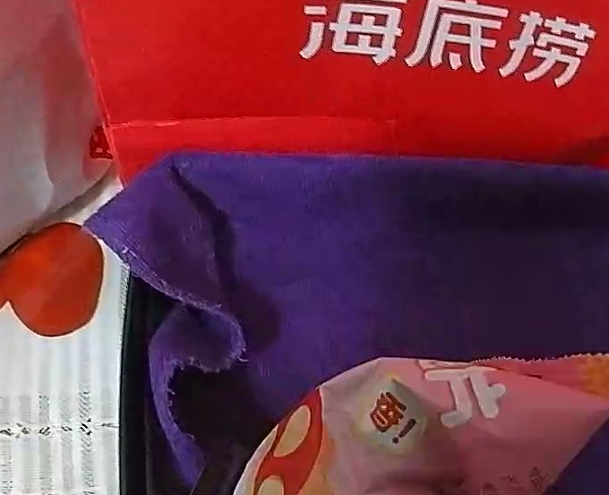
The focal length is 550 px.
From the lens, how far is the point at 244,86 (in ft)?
0.57

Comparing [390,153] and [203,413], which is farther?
[390,153]

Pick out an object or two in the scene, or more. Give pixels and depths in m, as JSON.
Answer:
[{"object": "purple cloth", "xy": [461, 250], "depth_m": 0.213}, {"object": "pink snack bag", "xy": [398, 482], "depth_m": 0.079}]

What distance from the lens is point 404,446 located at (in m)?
0.08

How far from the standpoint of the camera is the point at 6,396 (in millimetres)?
173

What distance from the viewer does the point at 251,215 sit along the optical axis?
202mm

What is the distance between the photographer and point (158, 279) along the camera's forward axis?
16.5 centimetres

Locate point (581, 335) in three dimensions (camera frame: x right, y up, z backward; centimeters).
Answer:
(11.0, -3.3, -19.8)

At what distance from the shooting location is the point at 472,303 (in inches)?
7.95

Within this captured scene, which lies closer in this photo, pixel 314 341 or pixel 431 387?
pixel 431 387

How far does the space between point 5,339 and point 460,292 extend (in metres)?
0.17

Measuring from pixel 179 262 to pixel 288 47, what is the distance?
2.95 inches

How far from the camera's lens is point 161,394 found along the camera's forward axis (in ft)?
0.47

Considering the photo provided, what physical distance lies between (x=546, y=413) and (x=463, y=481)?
17 mm

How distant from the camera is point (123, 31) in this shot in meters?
0.15

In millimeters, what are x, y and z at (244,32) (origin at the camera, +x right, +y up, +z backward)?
(-19, 64, -155)

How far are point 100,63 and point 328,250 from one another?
106mm
